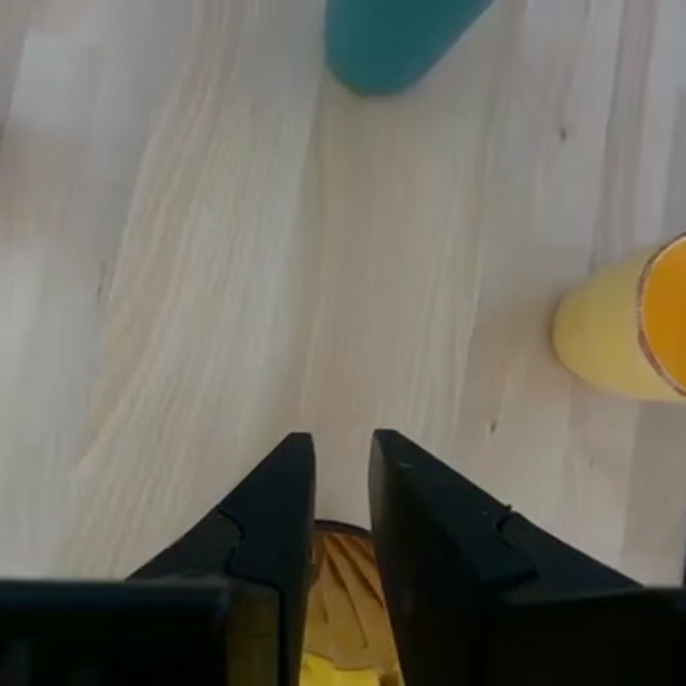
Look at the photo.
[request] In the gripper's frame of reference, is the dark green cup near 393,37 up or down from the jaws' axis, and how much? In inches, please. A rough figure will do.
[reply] up 4 inches
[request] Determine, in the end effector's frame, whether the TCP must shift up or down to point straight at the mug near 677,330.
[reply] down
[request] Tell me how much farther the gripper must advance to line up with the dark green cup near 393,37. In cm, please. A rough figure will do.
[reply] 26 centimetres
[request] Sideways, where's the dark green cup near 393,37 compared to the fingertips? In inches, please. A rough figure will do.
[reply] right 2 inches
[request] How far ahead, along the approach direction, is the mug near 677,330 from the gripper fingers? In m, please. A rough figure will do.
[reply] 0.23 metres
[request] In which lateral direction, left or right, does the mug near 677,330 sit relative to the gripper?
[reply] right
